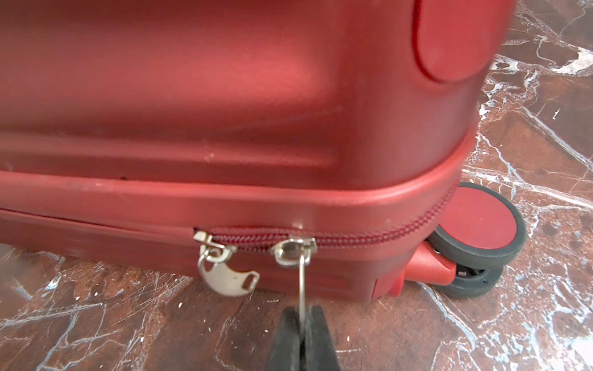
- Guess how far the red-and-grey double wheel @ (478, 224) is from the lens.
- 0.155 m
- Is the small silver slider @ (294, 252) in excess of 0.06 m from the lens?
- yes
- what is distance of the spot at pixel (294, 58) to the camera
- 0.057 m
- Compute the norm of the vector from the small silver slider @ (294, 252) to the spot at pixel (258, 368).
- 0.119 m
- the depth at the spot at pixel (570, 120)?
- 0.249 m
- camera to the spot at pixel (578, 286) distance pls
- 0.175 m
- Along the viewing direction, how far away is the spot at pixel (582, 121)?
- 0.247 m
